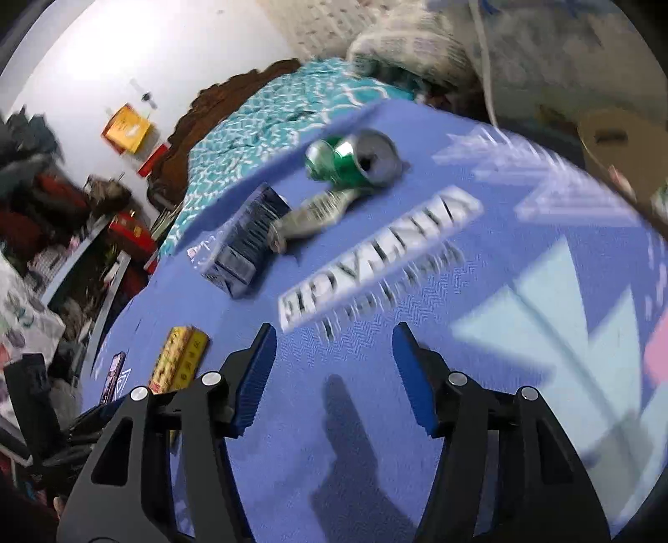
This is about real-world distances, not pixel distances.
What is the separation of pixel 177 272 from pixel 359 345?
0.446m

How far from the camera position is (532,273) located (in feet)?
0.334

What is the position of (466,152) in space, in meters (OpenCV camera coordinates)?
(0.121, -0.106, 0.195)

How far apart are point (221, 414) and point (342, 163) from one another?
20.3cm

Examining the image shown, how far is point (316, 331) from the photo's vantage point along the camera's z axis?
15.7cm

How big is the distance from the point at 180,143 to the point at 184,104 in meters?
0.352

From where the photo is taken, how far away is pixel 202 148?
166.0 cm

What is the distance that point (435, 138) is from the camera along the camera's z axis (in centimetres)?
24.5

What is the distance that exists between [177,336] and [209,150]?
73.14 inches

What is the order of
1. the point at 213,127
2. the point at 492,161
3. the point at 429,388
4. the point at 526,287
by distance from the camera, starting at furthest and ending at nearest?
1. the point at 213,127
2. the point at 492,161
3. the point at 526,287
4. the point at 429,388

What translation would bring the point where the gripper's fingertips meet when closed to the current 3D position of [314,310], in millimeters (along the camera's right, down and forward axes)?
(-14, -8, 41)

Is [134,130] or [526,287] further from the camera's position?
[134,130]

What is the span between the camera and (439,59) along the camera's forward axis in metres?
0.352

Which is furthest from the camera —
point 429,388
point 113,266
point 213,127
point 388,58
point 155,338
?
point 213,127

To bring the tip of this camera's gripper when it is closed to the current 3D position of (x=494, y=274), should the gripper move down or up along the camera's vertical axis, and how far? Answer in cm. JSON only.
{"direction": "up", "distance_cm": 3.4}

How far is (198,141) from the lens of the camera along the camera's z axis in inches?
68.64

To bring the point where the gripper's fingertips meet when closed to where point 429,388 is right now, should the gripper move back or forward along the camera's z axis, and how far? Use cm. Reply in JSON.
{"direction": "back", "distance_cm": 5.9}

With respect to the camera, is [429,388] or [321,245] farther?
[321,245]

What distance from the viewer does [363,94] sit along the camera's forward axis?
53.8 centimetres

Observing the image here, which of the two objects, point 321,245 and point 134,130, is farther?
point 134,130

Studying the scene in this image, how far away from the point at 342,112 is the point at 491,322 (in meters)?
0.584

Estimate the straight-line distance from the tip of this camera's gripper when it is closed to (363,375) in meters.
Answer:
0.023

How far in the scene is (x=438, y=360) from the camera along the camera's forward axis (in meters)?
0.084

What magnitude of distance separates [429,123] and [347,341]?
0.290 meters

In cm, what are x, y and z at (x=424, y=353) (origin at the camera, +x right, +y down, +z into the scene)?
(3.4, 3.2, 8.8)

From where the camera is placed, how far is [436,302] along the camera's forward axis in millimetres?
126

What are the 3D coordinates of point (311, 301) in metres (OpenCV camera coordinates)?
(-0.015, 0.023, 0.177)
